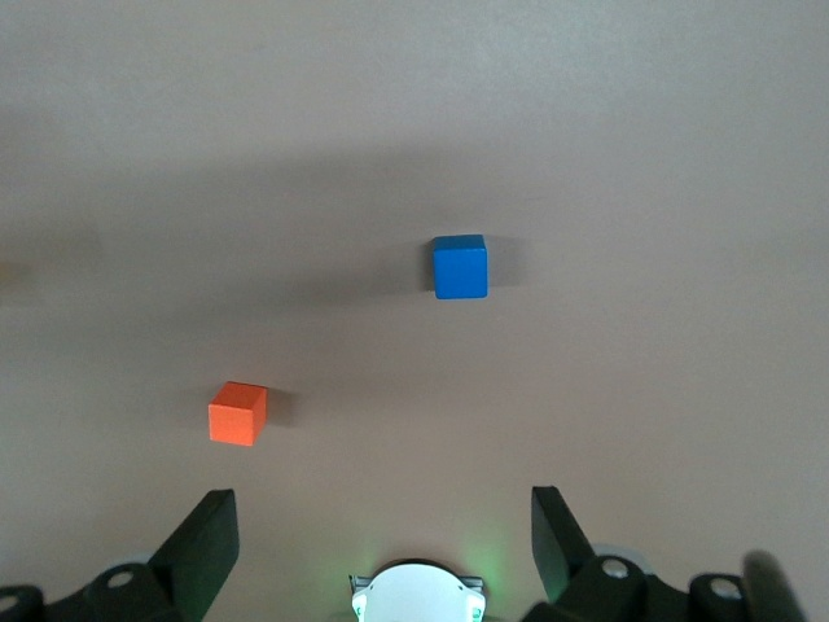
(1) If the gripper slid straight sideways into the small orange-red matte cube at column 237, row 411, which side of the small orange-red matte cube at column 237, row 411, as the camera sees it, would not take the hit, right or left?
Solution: left
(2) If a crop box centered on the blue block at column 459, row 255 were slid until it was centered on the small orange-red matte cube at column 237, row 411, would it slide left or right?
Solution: left
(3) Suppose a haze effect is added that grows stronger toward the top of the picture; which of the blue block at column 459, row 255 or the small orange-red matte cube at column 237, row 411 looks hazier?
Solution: the blue block
